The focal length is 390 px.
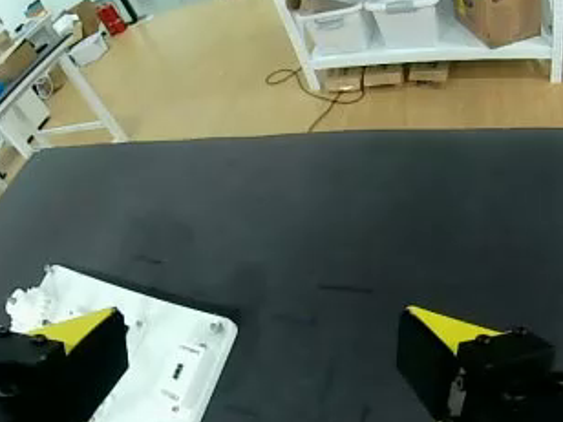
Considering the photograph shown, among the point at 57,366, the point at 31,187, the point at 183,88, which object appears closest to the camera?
the point at 57,366

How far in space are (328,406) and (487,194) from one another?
0.692 feet

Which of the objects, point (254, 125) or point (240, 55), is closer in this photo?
point (254, 125)

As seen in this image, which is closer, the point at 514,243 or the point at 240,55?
the point at 514,243

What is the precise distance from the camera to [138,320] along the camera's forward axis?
0.346 m

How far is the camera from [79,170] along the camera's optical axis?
593 mm

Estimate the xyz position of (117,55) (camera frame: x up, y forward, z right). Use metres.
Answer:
(1.390, 3.089, -1.492)

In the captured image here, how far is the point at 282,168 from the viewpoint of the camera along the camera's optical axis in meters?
0.410

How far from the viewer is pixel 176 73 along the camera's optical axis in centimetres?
232.8

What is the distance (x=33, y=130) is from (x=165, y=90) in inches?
35.79

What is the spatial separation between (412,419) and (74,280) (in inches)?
15.44

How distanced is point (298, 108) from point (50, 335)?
164.2 centimetres

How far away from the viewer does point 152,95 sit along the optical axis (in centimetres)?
225.8

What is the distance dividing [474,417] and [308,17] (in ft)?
5.192

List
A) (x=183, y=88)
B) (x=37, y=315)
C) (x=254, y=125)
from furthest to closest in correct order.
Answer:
(x=183, y=88) → (x=254, y=125) → (x=37, y=315)

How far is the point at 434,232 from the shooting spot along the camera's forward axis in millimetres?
295

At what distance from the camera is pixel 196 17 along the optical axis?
293.8 cm

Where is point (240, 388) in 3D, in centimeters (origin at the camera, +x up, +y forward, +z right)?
(-13.8, 27.7, -3.1)

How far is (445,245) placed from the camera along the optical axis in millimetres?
284

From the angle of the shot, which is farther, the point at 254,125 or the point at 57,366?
the point at 254,125

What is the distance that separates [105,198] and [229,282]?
27.2cm

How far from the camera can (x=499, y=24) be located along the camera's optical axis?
1.143 m

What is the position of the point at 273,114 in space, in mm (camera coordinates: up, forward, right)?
(431, 1688, -37)
